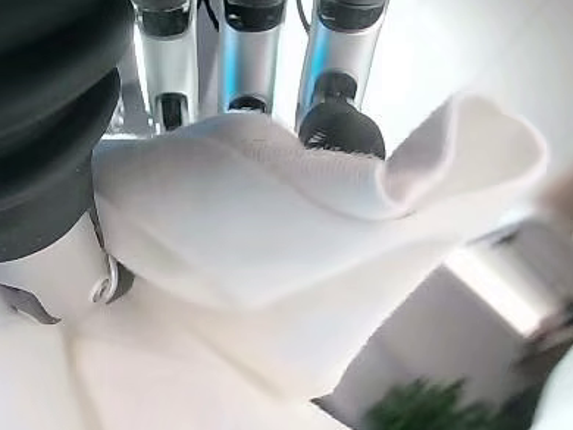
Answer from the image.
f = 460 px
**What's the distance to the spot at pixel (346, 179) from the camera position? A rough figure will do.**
roughly 83 millimeters

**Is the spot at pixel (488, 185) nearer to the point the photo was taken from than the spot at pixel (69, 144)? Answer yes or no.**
no

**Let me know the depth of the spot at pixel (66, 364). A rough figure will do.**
roughly 86 millimeters

